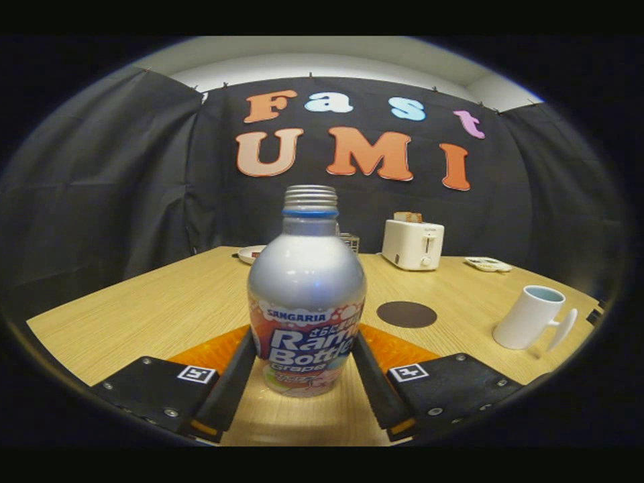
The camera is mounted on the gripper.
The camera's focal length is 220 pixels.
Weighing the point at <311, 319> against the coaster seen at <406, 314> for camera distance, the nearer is the point at <311, 319>.
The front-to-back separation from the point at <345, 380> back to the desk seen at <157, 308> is 95 millimetres.
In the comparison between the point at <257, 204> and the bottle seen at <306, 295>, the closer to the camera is the bottle seen at <306, 295>.
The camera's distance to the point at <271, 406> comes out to 120 millimetres.
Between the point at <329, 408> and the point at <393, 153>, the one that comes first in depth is the point at <329, 408>.
